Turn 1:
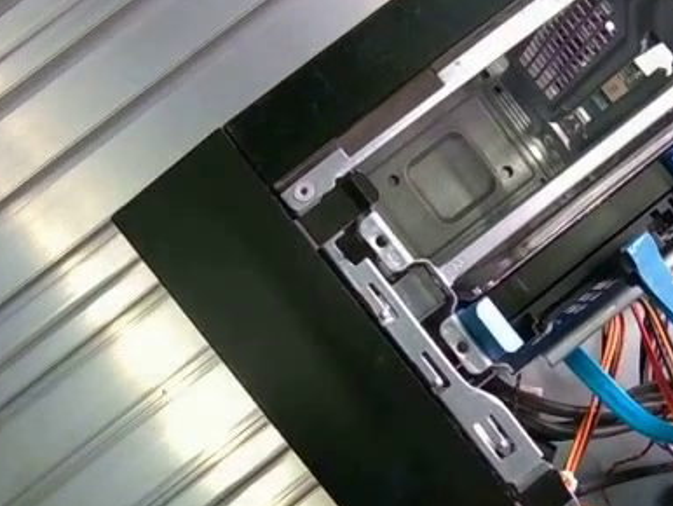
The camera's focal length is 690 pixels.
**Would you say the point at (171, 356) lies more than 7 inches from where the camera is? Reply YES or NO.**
YES

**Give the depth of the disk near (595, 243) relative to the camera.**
Estimated at 7.5 inches.

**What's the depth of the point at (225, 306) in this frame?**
About 6.8 inches.

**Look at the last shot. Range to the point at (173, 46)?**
It's 14.1 inches away.

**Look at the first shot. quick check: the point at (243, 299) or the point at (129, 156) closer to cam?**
The point at (243, 299) is nearer.

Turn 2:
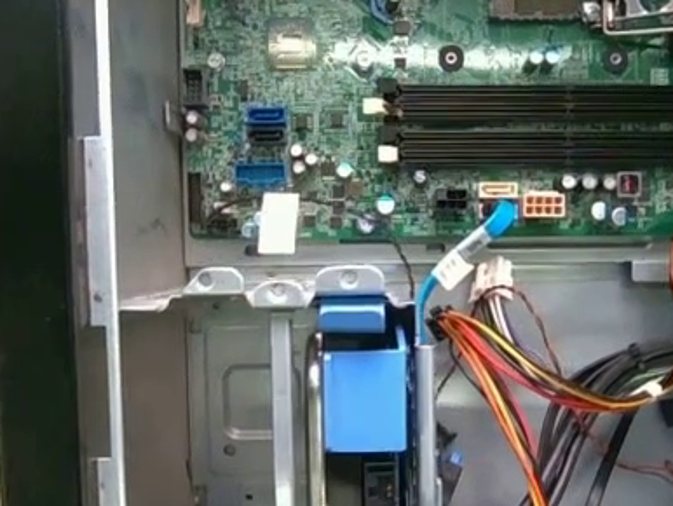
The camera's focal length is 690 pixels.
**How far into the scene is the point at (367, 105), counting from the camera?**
That's 11.7 inches.

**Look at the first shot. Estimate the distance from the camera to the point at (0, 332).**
Approximately 13.8 inches.

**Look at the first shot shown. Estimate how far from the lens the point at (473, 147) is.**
13.6 inches from the camera.

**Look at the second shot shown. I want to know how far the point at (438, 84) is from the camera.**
Roughly 12.4 inches from the viewpoint.

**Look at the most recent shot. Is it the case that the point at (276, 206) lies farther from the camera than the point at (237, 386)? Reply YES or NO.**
NO

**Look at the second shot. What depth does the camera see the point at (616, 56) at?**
Estimated at 12.2 inches.

